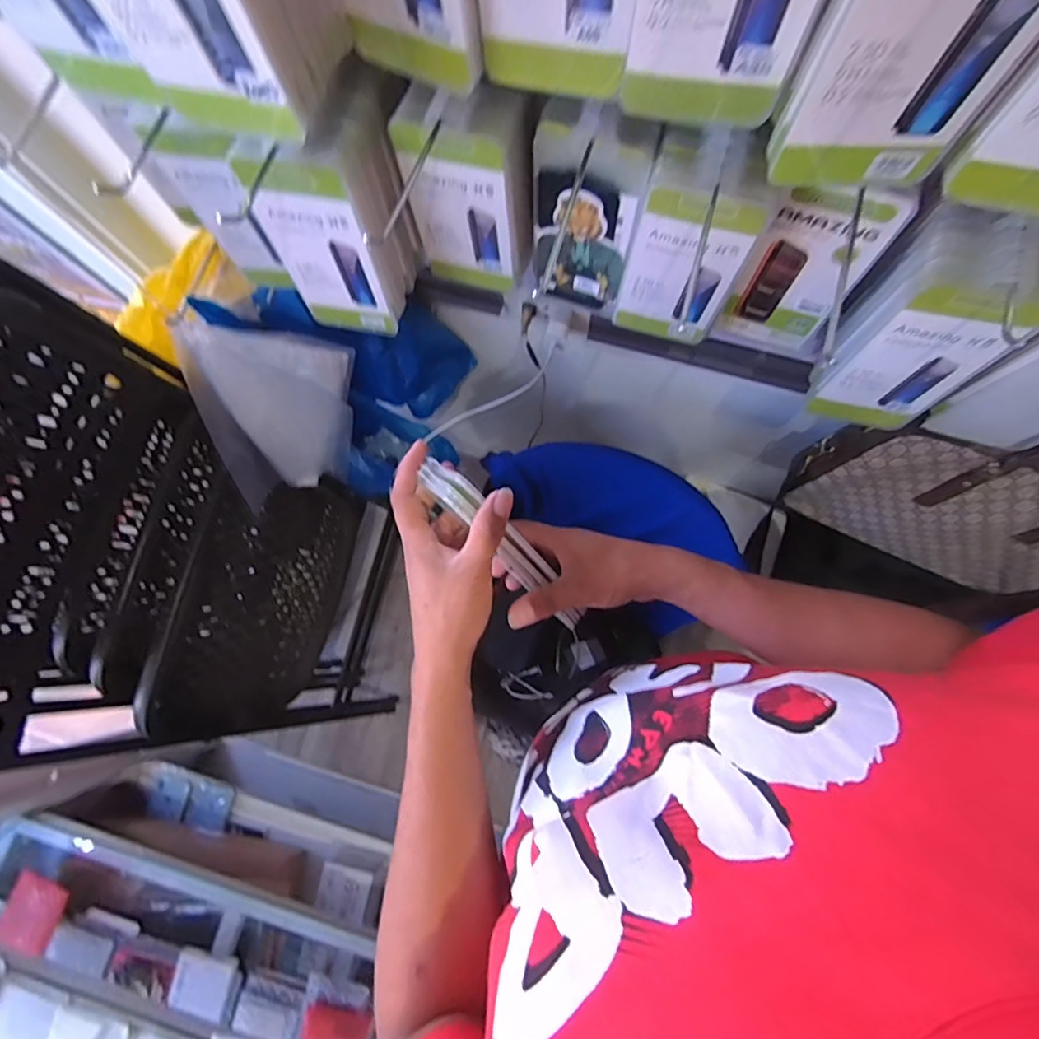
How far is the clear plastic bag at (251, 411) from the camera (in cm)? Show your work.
Endpoints: (257, 330), (257, 512)
Physical size: about 25.4 cm
Apparent size = 512 - 330 = 182 px
Focal length: about 520 px
Depth = focal length * physical size / apparent size = 520 * 25.4 / 182 = 72.6 cm
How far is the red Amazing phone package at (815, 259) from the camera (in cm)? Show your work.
Endpoints: (709, 335), (918, 191)
Physical size: about 21.2 cm
Apparent size = sqrt((918 - 709)^2 + (335 - 191)^2) = 254 px
Depth = focal length * physical size / apparent size = 520 * 21.2 / 254 = 43.4 cm
